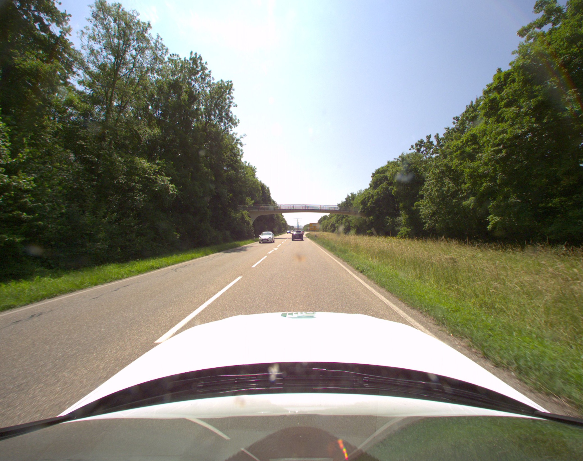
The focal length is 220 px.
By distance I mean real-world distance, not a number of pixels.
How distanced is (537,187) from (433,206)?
36.1 feet

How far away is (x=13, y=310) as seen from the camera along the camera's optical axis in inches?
180

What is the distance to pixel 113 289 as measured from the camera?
621 cm

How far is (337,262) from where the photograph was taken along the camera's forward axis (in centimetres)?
1028

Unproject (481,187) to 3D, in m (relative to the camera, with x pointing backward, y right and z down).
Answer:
(-13.56, 11.56, -2.58)

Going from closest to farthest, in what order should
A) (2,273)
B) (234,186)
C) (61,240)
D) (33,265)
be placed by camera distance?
1. (2,273)
2. (33,265)
3. (61,240)
4. (234,186)

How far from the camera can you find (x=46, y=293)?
5321mm

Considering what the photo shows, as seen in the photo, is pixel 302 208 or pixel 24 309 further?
pixel 302 208

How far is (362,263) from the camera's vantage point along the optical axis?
361 inches

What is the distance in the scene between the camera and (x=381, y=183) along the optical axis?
3707 cm

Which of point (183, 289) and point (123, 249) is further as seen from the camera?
point (123, 249)

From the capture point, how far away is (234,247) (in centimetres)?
2051

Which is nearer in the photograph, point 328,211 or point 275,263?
point 275,263

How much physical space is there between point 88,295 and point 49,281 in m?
2.34

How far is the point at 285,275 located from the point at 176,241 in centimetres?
1407

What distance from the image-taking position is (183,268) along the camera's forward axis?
9430mm

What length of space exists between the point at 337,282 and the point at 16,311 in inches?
287

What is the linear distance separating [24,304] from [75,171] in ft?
32.0

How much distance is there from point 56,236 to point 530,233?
106ft

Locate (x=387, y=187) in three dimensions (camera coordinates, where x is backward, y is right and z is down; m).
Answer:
(-38.74, 16.36, -7.28)

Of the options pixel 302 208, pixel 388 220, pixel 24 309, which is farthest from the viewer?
pixel 302 208

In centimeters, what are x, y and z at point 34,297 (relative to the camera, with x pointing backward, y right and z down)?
(-518, -619, 159)

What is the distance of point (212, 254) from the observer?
15041 millimetres
